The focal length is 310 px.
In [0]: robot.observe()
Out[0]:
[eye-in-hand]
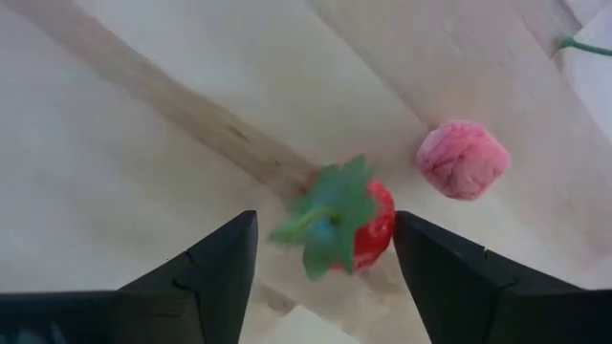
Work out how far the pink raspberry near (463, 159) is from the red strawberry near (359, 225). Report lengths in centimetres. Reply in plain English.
Approximately 3.9 cm.
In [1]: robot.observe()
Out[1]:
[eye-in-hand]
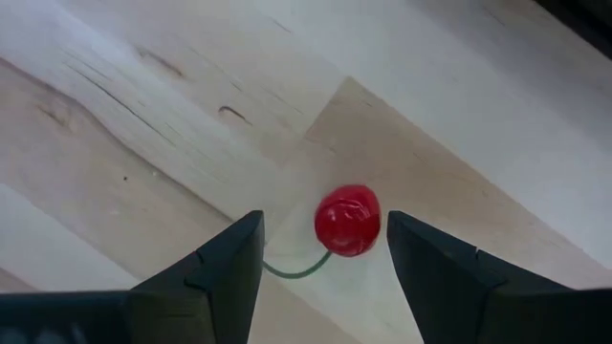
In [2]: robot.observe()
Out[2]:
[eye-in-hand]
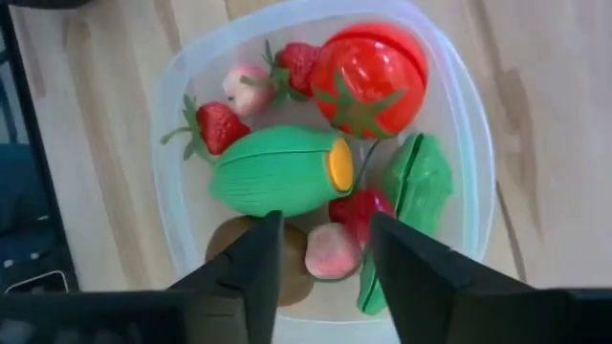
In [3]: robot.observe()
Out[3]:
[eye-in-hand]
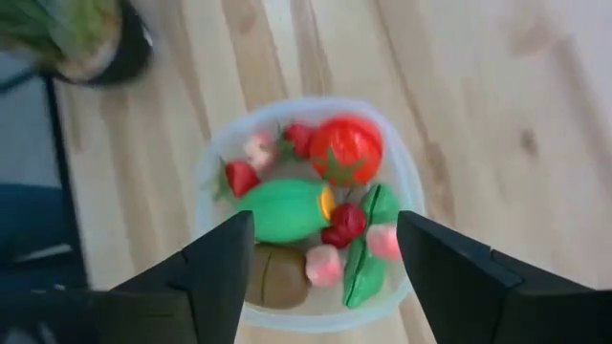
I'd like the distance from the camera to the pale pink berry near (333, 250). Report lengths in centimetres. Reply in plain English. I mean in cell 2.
I'd estimate 15.7 cm.
